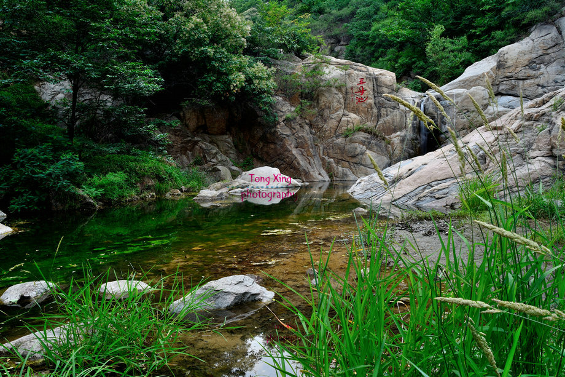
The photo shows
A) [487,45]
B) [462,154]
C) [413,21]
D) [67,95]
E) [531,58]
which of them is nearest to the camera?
[462,154]

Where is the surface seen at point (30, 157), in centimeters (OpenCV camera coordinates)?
(-558, -69, 694)

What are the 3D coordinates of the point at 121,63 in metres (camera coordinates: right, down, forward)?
(-4.68, -3.63, 9.13)

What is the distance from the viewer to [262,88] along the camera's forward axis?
15.1 metres

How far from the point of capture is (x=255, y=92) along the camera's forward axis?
602 inches

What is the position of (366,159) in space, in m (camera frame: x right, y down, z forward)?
(4.56, -1.56, 16.94)

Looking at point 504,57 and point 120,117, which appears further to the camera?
point 504,57

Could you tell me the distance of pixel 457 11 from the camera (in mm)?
19719

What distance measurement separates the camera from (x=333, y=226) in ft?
16.0

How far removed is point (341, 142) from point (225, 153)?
647 cm

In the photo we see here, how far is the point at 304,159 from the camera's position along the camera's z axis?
17344mm

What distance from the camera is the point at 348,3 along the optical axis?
89.2 ft

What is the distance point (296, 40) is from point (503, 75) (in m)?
11.2

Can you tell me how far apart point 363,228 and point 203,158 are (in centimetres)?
1248

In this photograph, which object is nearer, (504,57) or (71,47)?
(71,47)

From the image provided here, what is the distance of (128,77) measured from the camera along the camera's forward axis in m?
9.08

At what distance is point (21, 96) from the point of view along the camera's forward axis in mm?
8125

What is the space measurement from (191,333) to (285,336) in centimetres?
57

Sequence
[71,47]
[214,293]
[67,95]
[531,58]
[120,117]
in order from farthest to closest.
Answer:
[531,58]
[67,95]
[120,117]
[71,47]
[214,293]

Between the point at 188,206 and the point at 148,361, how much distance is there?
666cm

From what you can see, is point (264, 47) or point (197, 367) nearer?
point (197, 367)

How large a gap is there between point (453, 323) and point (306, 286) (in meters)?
1.64

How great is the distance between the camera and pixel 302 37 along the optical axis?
19375mm
